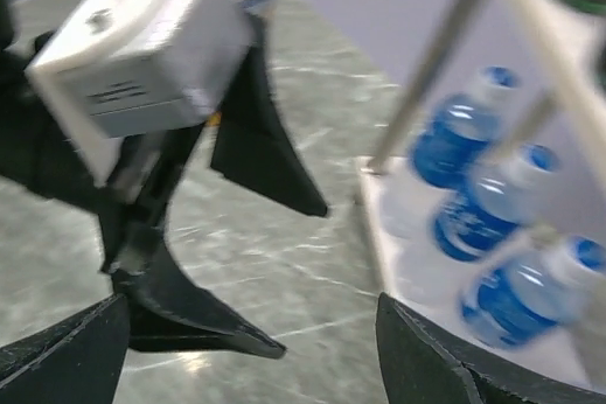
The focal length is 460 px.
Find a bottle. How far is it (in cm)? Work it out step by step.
Position in the image: (540, 291)
Endpoints: (519, 253), (554, 326)
Size in the image = √((554 - 519)² + (326 - 253)²) = 81 px
Real size ≈ 5.6 cm
Distance = focal length · real size / size in the image = 460 · 5.6 / 81 = 31.8 cm
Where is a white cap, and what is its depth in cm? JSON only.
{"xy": [576, 263], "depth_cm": 29.0}
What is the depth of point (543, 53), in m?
0.272
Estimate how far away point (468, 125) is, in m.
0.394
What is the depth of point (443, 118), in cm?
40.7
